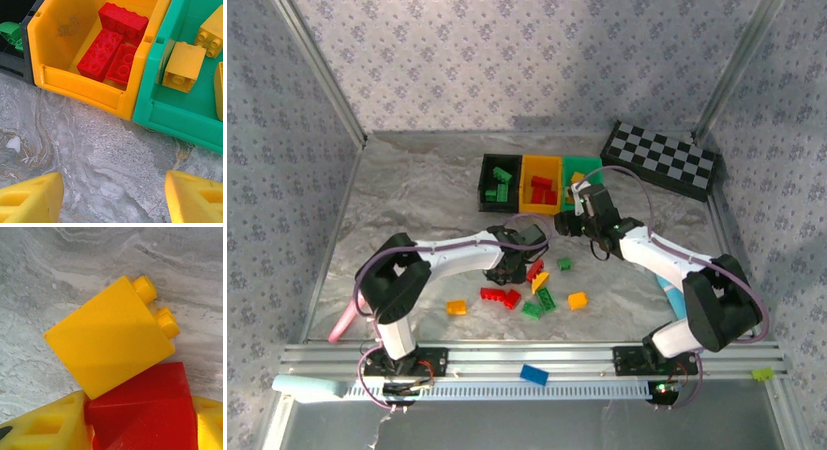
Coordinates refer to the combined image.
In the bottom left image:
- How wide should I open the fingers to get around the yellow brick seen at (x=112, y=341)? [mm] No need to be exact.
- 38 mm
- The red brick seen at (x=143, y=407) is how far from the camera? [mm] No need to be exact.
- 73 mm
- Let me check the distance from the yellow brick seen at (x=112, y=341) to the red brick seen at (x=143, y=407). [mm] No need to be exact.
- 26 mm
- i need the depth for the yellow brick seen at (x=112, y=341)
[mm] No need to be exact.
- 70 mm
